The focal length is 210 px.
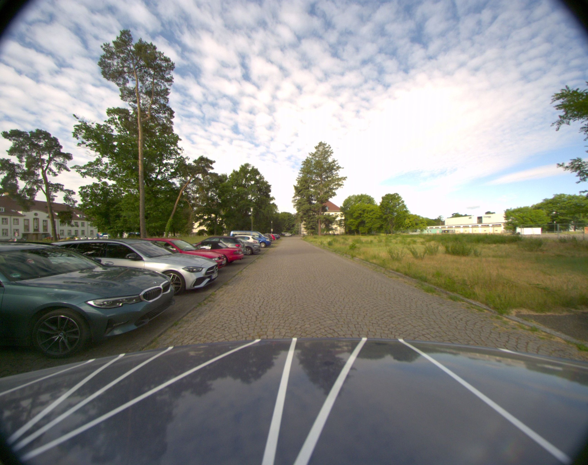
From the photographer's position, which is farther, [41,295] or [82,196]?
[82,196]

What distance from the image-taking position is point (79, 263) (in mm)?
4067

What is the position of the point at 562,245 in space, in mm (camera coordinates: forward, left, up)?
(12770, -16514, -641)

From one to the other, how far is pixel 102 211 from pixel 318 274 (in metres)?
73.3

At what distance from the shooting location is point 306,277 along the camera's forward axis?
7.53 meters

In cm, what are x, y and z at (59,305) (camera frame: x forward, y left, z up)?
(267, 305, -91)

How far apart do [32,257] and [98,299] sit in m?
1.86

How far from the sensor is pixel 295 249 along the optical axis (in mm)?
20789

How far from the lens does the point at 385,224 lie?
54.6 m

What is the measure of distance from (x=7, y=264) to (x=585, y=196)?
13.5 m

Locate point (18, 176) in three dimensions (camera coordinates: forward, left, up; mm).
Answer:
(35808, 47898, 10145)

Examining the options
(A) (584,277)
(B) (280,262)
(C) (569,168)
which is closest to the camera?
(A) (584,277)

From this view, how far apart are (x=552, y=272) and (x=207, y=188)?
166 feet

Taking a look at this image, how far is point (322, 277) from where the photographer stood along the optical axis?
7557mm

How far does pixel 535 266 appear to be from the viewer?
792cm

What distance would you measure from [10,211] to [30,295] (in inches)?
4645

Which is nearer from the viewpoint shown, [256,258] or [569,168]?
[569,168]

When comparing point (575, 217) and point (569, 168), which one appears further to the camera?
point (569, 168)

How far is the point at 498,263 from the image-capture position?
879cm

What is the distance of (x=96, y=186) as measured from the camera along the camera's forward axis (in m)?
57.1

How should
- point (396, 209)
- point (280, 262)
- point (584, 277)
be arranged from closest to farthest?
point (584, 277), point (280, 262), point (396, 209)

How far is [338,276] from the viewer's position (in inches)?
302

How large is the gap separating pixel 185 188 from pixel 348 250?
42.6m
